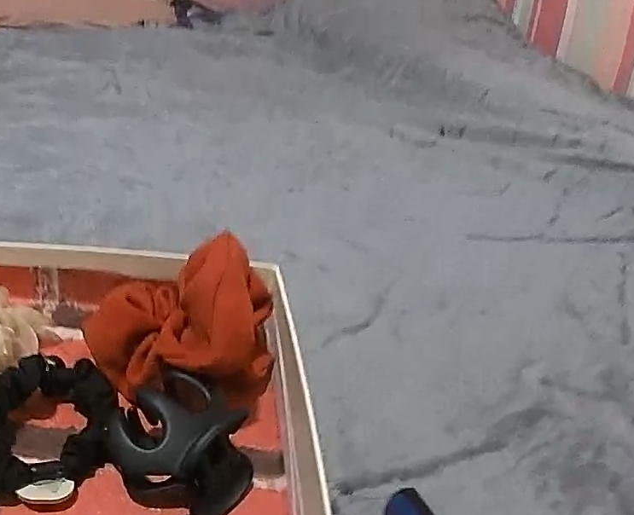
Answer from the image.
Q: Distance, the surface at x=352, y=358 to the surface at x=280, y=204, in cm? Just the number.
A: 17.7
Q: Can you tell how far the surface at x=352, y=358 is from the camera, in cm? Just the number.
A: 27.5
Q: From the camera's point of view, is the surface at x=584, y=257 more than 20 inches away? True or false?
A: false
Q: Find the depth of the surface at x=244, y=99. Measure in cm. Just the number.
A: 69.2
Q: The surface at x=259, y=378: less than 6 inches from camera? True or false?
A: false
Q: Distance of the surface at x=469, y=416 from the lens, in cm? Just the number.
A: 25.3
